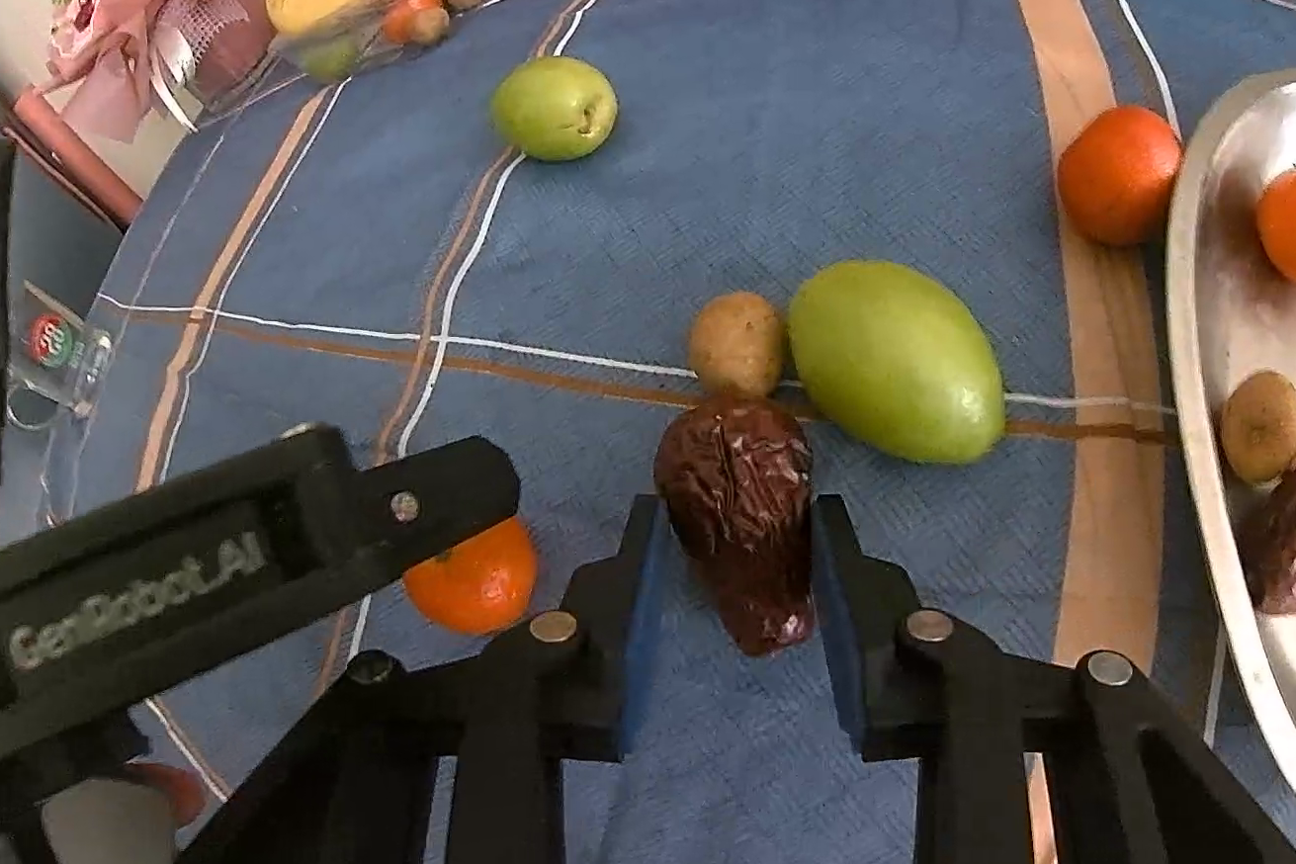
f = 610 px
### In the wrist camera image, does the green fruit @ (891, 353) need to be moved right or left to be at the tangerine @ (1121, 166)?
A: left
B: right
B

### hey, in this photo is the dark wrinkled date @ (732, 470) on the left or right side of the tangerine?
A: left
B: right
A

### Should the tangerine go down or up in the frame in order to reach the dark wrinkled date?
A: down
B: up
A

